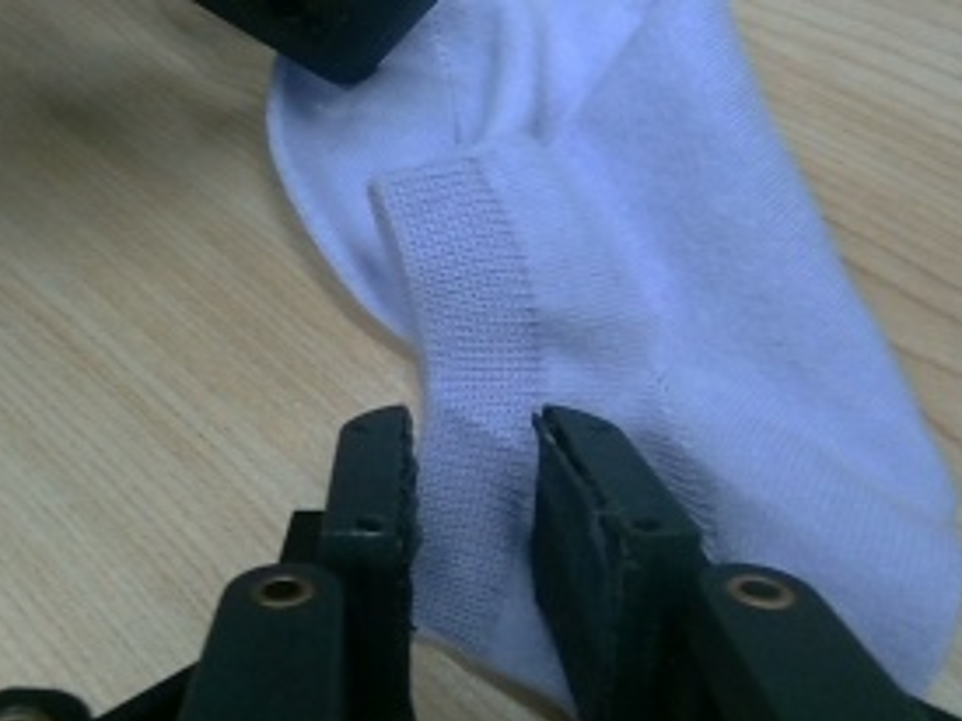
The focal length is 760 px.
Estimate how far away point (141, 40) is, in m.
0.159
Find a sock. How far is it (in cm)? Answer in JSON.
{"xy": [596, 267], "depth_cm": 9.5}
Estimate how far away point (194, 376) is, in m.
0.128
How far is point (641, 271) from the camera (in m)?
0.099
